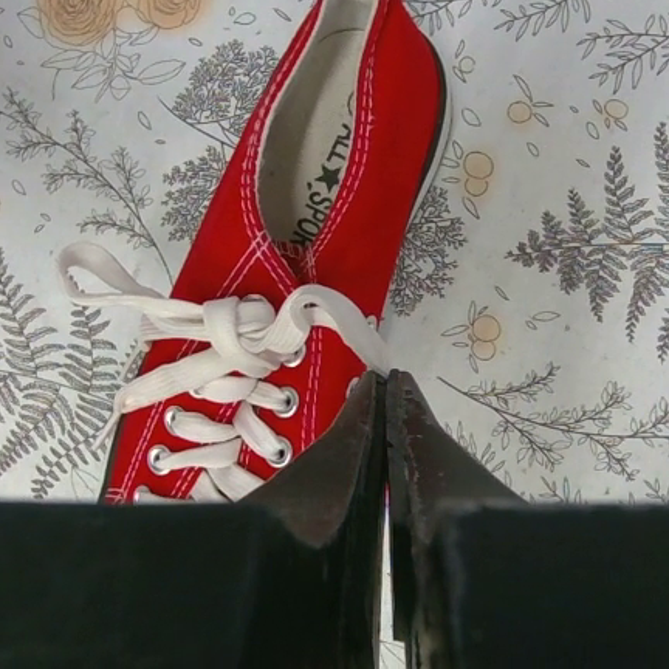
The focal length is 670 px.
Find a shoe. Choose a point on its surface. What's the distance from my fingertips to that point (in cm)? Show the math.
Where the fingertips would meet: at (386, 387), depth ≈ 14.9 cm
Shoe: at (231, 404), depth ≈ 21.3 cm
Ahead = object depth - fingertip depth = 21.3 - 14.9 = 6.4 cm
Right of the fingertips ≈ -5.0 cm
Down from the fingertips ≈ 1.4 cm
Distance = sqrt(ahead^2 + right^2 + down^2) = sqrt(6.4^2 + (-5.0)^2 + 1.4^2) = 8.2 cm
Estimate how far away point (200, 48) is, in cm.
26.4
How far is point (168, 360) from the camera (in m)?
0.216
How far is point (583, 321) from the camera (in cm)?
24.1
